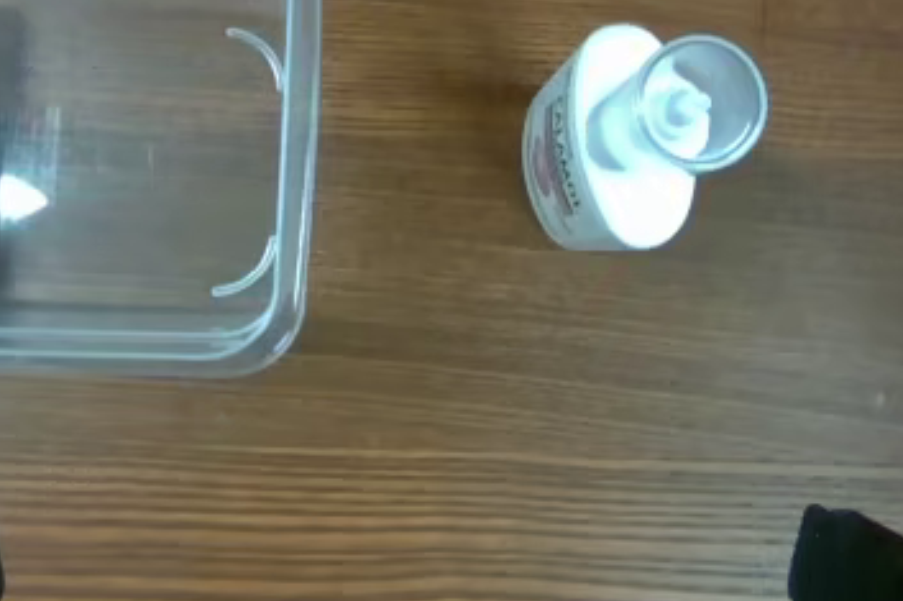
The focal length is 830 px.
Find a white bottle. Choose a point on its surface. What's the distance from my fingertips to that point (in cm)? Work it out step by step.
Where the fingertips would meet: pixel (414, 542), depth ≈ 9.5 cm
White bottle: pixel (648, 108), depth ≈ 18.3 cm
Forward = object depth - fingertip depth = 18.3 - 9.5 = 8.8 cm
Right of the fingertips ≈ 5.1 cm
Down from the fingertips ≈ -6.3 cm
Straight-line distance = sqrt(forward^2 + right^2 + down^2) = sqrt(8.8^2 + 5.1^2 + (-6.3)^2) = 12.0 cm
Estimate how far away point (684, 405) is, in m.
0.318
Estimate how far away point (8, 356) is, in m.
0.307
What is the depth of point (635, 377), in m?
0.318
